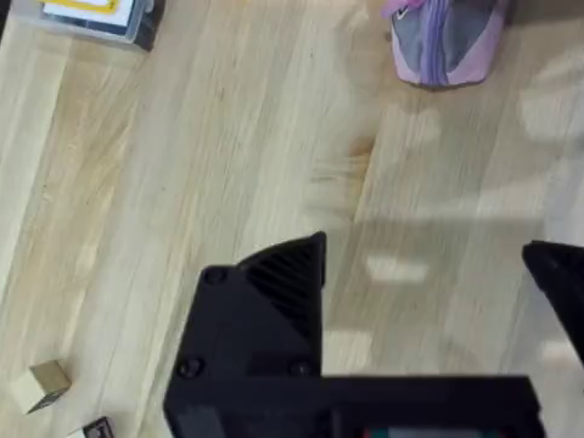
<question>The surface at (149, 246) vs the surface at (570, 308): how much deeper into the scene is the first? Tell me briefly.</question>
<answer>Around 257 mm, I think.</answer>
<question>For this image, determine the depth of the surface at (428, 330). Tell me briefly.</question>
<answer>Approximately 340 mm.</answer>
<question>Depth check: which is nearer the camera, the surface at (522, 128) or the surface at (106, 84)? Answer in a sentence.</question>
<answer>The surface at (522, 128) is nearer.</answer>
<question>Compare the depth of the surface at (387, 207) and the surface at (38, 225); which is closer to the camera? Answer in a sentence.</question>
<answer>It looks like the surface at (387, 207) is nearer.</answer>
